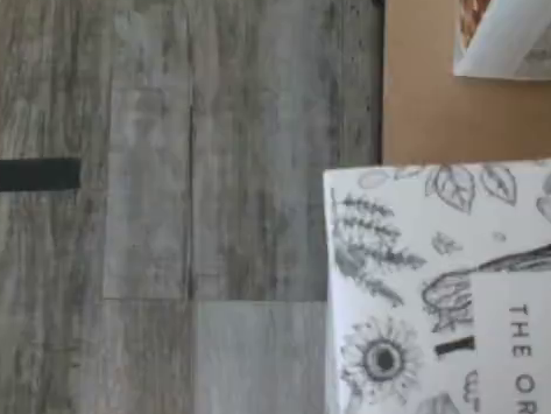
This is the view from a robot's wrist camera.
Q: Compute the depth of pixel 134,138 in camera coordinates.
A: ~40.8 cm.
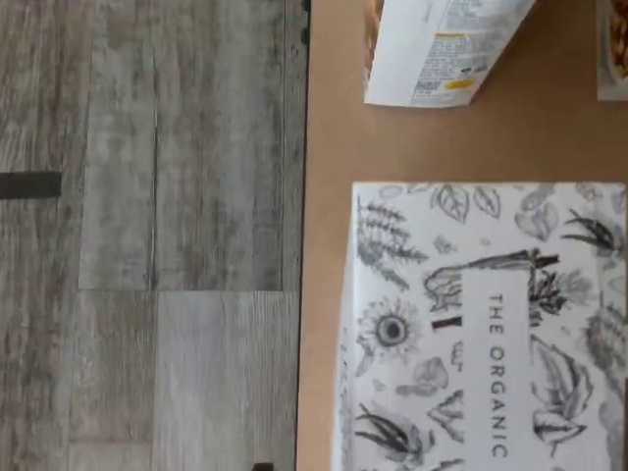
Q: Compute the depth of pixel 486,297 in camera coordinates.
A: ~13.3 cm.
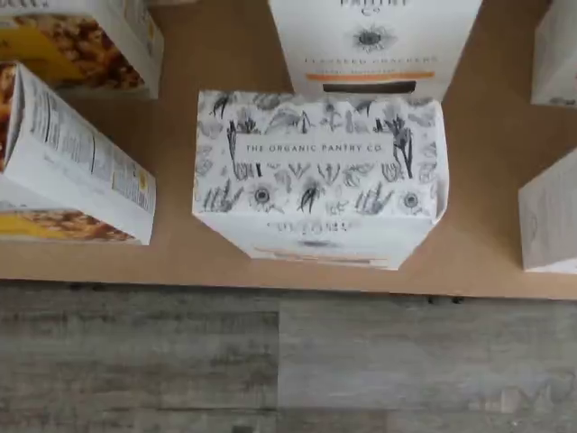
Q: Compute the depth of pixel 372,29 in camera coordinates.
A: ~33.5 cm.
